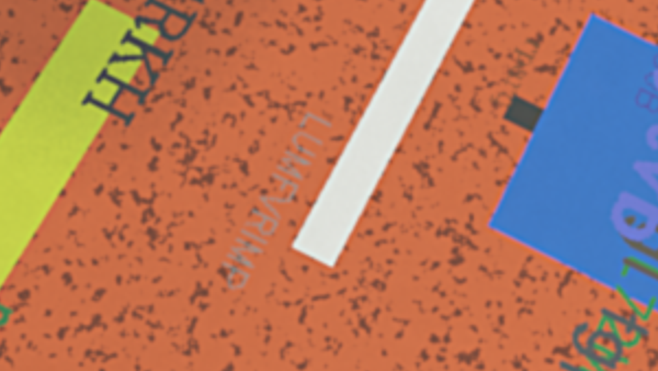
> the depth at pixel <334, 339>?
Roughly 19 centimeters from the viewpoint.
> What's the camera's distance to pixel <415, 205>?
Looks like 20 centimeters.
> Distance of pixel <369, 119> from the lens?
I'd say 20 centimeters.
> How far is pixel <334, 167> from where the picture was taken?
Roughly 20 centimeters.
